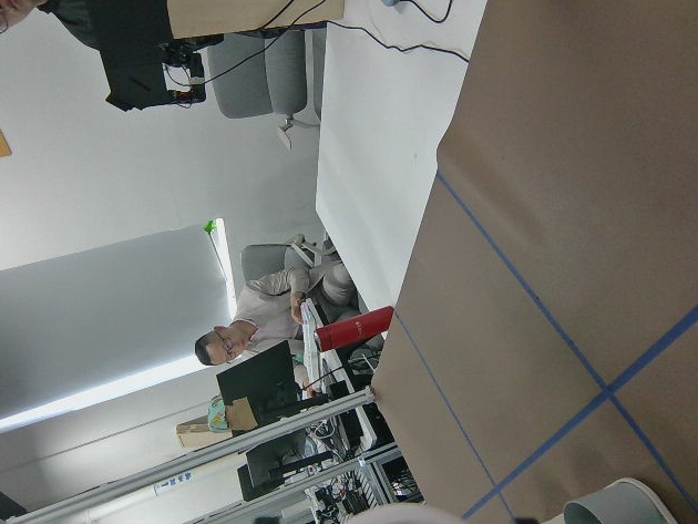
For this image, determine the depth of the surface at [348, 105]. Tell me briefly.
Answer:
The depth is 1315 mm.
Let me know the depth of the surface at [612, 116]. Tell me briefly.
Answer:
The camera is 492 mm from the surface at [612, 116].
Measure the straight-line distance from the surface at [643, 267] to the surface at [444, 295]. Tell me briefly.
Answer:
approx 410 mm
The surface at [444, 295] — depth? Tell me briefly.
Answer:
892 mm from the camera.
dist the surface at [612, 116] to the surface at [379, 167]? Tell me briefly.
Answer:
Roughly 780 mm in a straight line.
